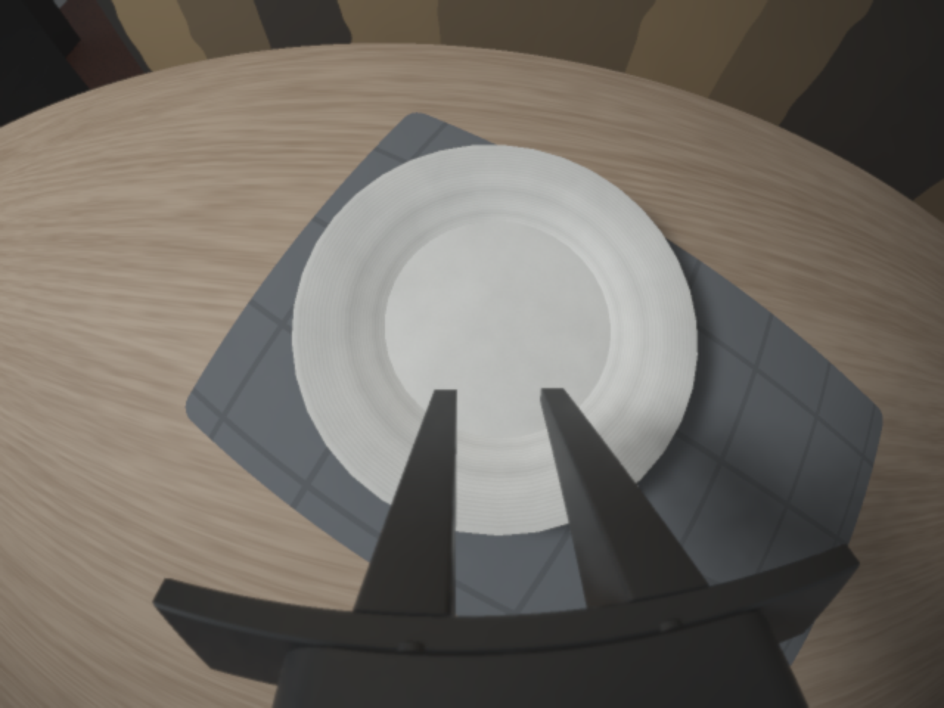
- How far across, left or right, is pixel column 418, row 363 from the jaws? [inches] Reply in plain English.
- The side offset from the fingertips to pixel column 418, row 363 works out to 1.2 inches left.
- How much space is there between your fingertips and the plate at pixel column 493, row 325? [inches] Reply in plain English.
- The separation between the fingertips and the plate measures 3.1 inches.
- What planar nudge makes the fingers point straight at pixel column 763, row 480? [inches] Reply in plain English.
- The end effector points straight at pixel column 763, row 480 after shifting 5.9 inches right and 3.0 inches down.
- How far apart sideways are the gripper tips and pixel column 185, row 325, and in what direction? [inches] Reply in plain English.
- The horizontal offset in the image from the tool tip to pixel column 185, row 325 is 6.5 inches left.
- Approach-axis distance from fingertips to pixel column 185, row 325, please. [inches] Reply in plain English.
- Along where the gripper points, the separation between its tips and pixel column 185, row 325 is 3.3 inches.
